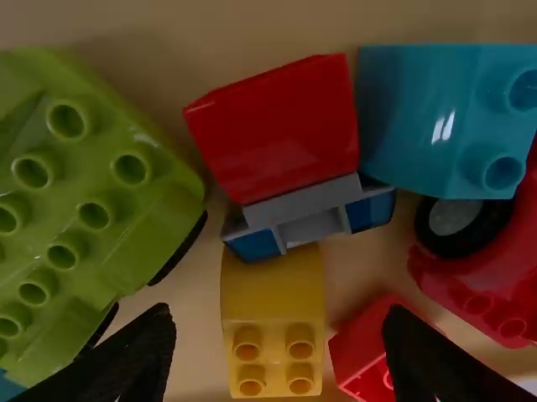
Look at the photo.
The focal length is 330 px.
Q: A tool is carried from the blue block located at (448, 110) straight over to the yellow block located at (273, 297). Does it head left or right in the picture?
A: left
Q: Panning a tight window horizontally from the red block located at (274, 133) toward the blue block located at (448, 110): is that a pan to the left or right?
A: right
